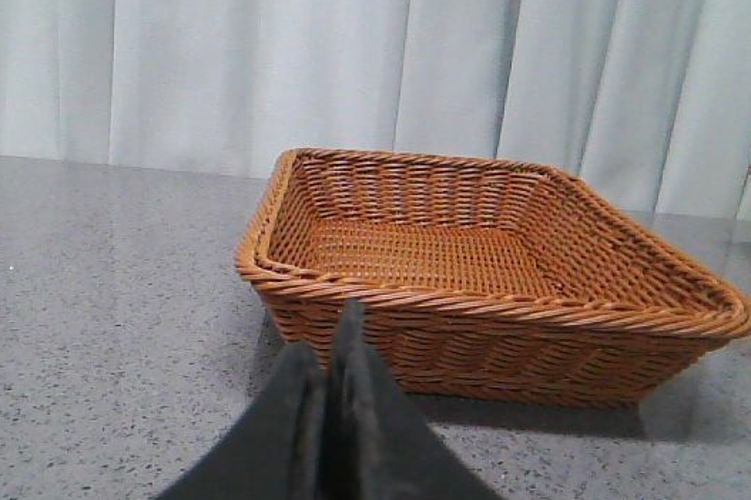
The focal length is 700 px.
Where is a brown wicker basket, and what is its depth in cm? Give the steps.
Pixel: (490, 308)
Edge pixels: (235, 260), (749, 299)
Span in the image = √((749 - 235)² + (299 - 260)²) = 515 px
Actual span ≈ 23.9 cm
Distance = focal length × actual span / span in the image = 700 × 23.9 / 515 = 32.5 cm
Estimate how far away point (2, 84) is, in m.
0.760
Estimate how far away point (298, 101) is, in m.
0.768
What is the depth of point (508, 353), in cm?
31.9
